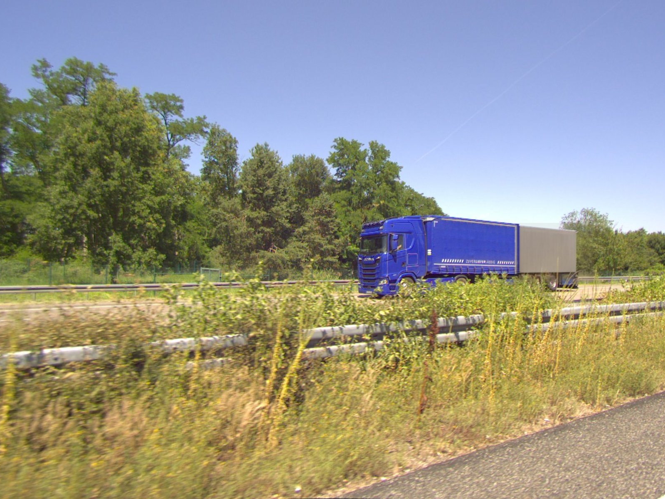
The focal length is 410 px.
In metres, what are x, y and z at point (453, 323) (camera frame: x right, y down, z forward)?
(1.51, 0.89, 5.12)

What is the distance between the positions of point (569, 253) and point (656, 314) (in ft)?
73.6

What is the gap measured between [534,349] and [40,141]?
46.2 metres

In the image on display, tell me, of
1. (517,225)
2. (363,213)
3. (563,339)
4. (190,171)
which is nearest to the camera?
(563,339)

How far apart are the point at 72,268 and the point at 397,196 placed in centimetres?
5352

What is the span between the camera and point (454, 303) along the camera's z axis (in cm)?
491

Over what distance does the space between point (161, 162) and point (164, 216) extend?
420 centimetres

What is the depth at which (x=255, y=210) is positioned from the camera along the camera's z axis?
41.8 m

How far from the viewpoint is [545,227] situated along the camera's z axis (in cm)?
2596

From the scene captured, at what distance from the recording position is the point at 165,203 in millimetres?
30634

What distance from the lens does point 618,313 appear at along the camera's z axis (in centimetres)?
638

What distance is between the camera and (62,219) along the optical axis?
27498 millimetres

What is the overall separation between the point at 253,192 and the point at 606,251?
49.1 m

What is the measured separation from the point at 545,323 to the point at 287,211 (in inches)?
1547

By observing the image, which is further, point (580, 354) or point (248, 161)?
point (248, 161)

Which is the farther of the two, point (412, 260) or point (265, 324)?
point (412, 260)

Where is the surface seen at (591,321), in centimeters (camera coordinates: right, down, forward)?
(398, 106, 627)

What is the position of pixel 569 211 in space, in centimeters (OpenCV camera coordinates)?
(4366, -674, 7553)

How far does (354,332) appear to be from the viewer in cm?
416

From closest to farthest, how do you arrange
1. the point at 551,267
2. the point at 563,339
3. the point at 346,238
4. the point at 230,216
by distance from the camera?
the point at 563,339 → the point at 551,267 → the point at 230,216 → the point at 346,238

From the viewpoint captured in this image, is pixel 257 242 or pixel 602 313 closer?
pixel 602 313

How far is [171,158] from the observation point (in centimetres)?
5114

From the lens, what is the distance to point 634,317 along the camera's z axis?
6982 mm
